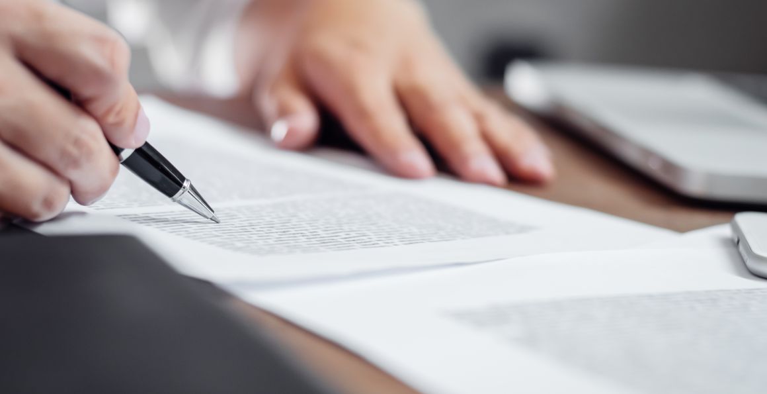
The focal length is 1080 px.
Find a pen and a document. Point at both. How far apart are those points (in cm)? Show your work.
Pen: pixel (161, 174), depth ≈ 42.5 cm
Document: pixel (326, 212), depth ≈ 45.7 cm
Difference across the image ≈ 6.5 cm
Depth difference = 45.7 − 42.5 = 3.2 cm
Distance = √(difference across the image² + depth difference²) = √(6.5² + 3.2²) = 7.2 cm
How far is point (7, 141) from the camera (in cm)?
39.6
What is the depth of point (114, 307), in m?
0.300
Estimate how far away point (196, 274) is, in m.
0.373
